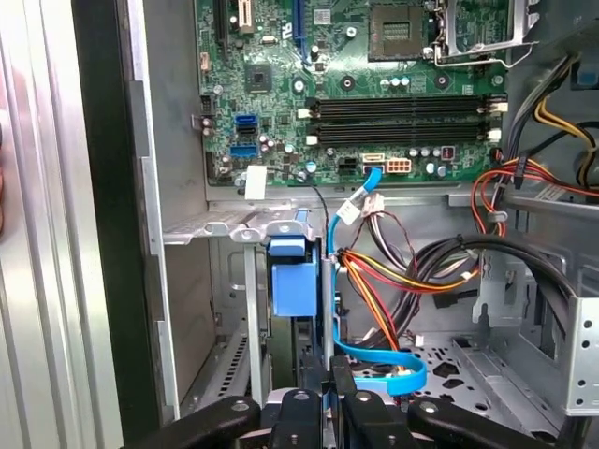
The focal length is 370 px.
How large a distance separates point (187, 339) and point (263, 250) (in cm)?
11.8

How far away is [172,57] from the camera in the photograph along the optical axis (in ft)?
0.836

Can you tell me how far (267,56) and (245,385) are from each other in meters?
0.251

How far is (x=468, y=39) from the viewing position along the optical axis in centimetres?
29.0

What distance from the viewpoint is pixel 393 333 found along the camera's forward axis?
0.868 feet

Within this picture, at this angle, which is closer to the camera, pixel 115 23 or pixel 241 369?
pixel 115 23

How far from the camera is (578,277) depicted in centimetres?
21.5

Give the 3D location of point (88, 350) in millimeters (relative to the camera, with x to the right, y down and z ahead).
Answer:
(-212, 121, 367)

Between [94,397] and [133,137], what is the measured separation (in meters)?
0.332

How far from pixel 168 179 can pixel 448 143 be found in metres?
0.220

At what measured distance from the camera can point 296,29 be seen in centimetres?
28.6

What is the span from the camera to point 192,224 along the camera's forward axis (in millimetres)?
225

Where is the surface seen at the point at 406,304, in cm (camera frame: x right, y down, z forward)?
(8.0, 5.6, 27.5)

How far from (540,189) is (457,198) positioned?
0.061 m

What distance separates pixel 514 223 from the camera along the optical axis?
0.285m

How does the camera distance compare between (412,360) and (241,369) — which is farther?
(241,369)

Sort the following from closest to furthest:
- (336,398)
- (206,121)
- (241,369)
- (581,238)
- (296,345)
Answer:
(336,398)
(296,345)
(581,238)
(241,369)
(206,121)

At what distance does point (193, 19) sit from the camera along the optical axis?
0.294 m

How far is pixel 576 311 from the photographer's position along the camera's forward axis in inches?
6.78

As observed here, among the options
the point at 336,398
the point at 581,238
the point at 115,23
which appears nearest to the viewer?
the point at 336,398

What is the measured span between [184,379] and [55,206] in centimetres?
22.0

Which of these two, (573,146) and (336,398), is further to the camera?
(573,146)

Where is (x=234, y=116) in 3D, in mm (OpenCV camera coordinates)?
(-54, -93, 304)
